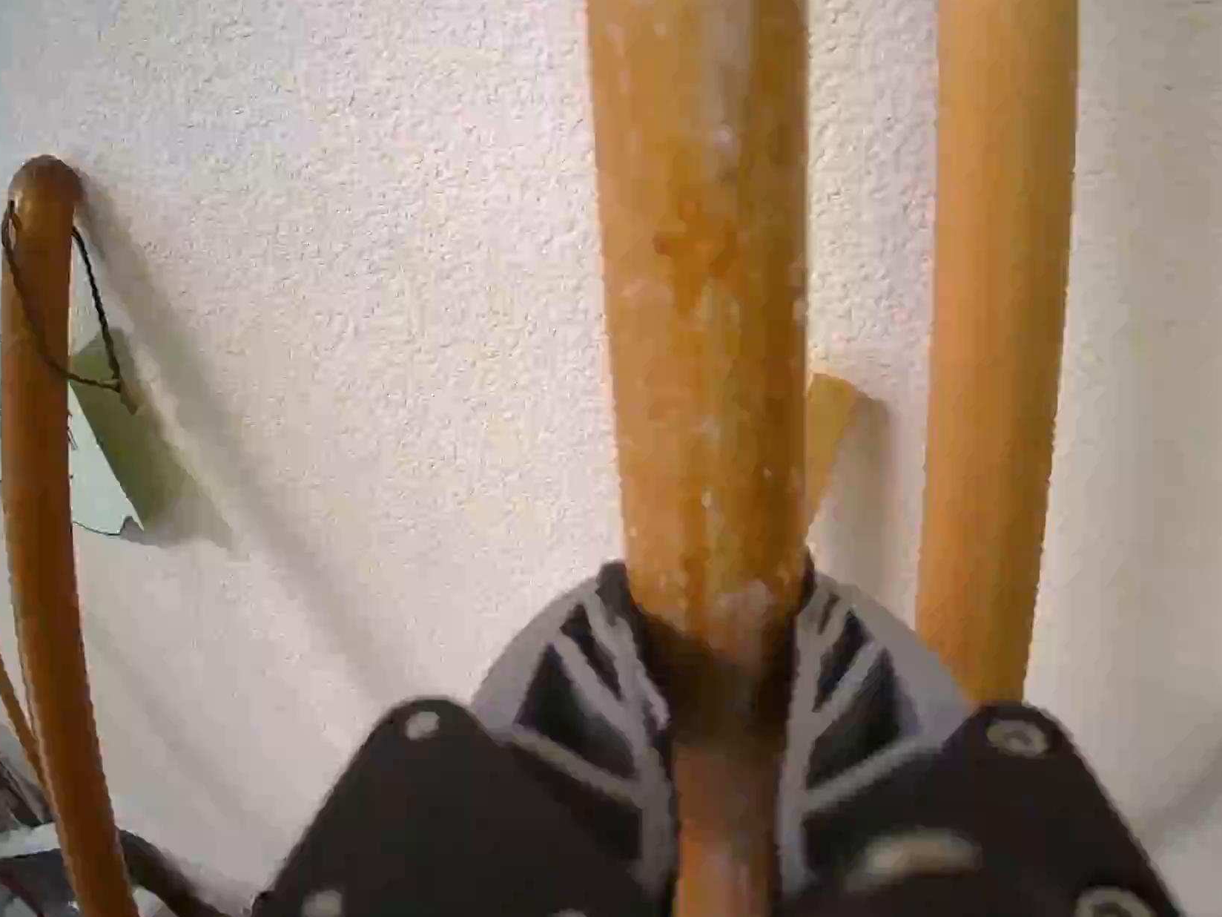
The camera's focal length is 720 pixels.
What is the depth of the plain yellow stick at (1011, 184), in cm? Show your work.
Real span ≈ 2.9 cm
Opposite edges: (937, 183), (1073, 185)
Span in the image = √((1073 − 937)² + (185 − 183)²) = 136 px
Depth = focal length × real span / span in the image = 720 × 2.9 / 136 = 15.4 cm
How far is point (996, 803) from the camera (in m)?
0.065
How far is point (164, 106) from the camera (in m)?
0.265
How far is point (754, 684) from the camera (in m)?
0.100
